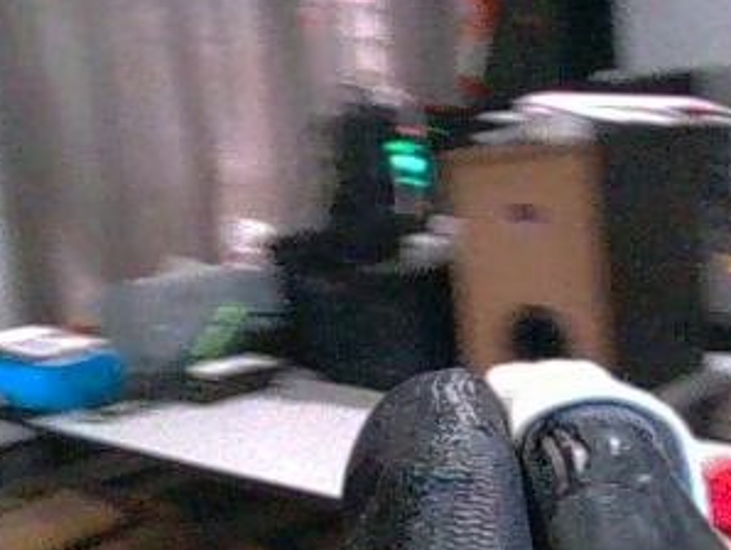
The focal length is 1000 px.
The z-distance from the camera to the spot at [479, 462] is 3 inches.
The distance between the lens and the spot at [612, 403] is 4 inches.
The camera sees the spot at [418, 470] at a depth of 3 inches.
Of the spot at [673, 531] and the spot at [656, 408], the one farther from the camera is the spot at [656, 408].
